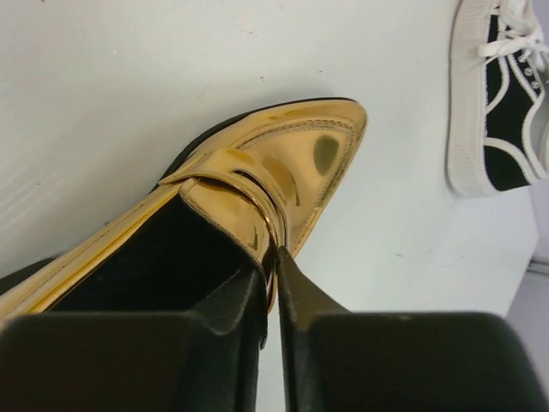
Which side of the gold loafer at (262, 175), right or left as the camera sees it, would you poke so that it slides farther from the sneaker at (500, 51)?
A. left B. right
B

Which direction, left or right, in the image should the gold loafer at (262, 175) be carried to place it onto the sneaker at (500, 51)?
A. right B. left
A

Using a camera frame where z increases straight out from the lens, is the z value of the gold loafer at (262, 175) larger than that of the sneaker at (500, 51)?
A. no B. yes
A

